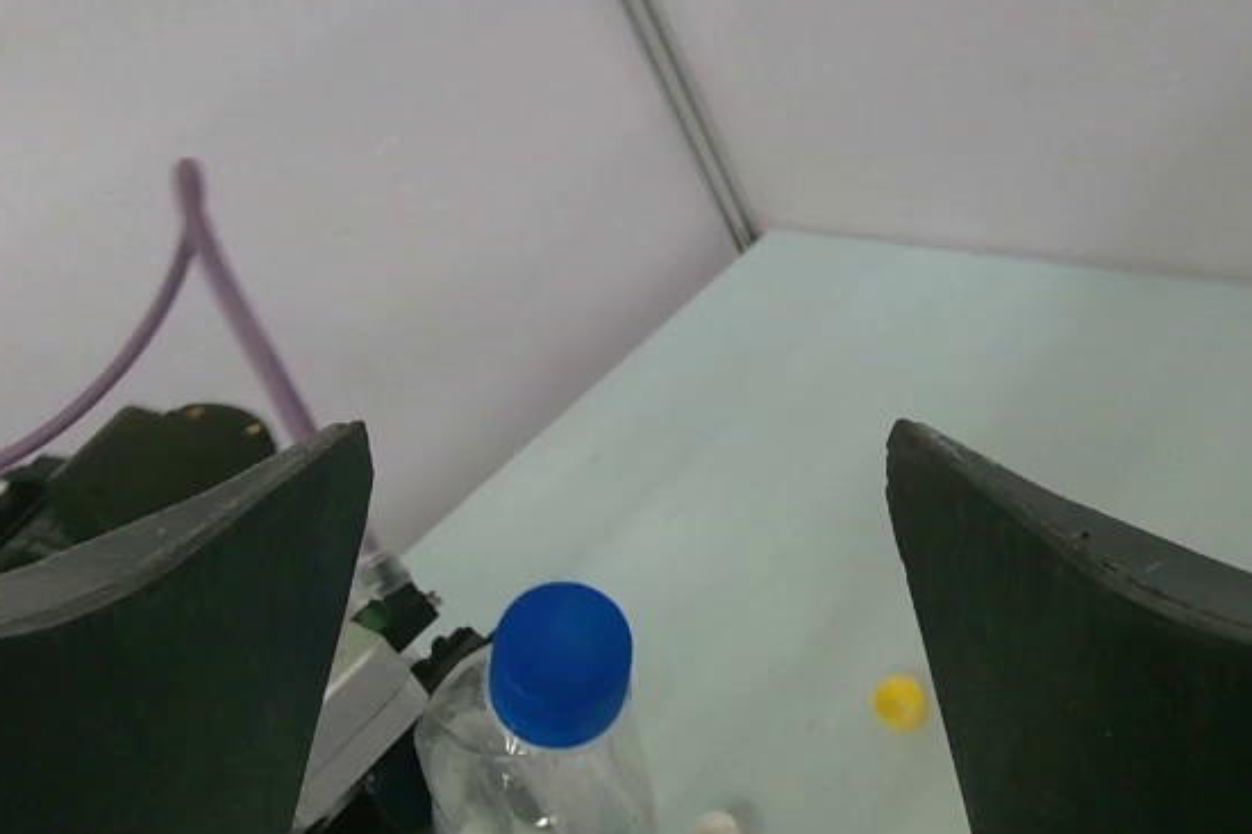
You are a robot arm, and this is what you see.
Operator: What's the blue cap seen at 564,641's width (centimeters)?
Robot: 2.8cm.
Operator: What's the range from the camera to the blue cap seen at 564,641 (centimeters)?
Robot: 17.9cm.
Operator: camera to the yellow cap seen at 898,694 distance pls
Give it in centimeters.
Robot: 51.8cm.
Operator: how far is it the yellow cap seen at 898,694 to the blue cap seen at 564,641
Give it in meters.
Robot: 0.407m.
